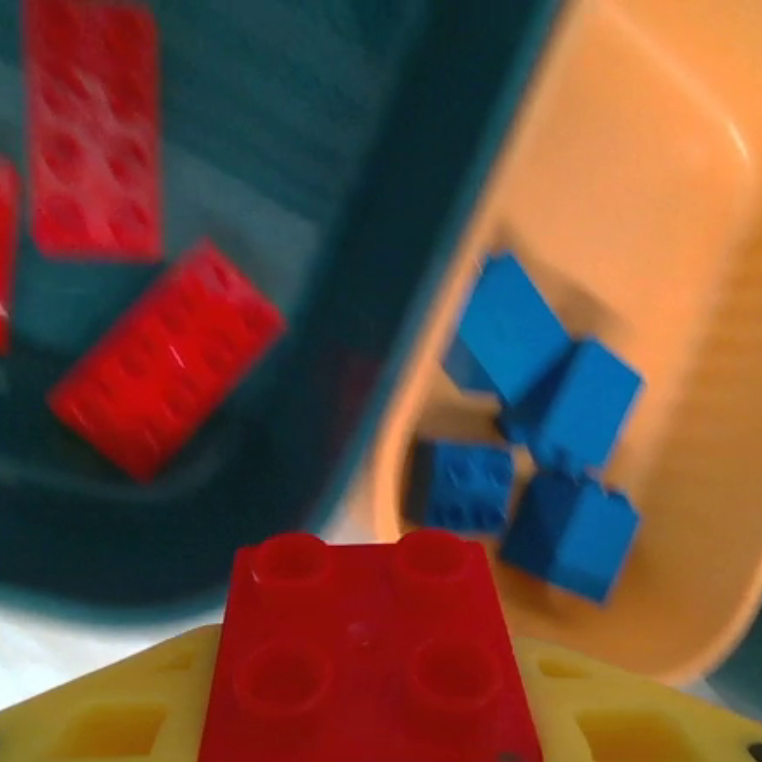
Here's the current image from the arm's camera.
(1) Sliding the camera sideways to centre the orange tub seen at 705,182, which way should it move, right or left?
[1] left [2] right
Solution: [2] right
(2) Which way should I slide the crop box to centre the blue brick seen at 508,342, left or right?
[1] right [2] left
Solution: [1] right
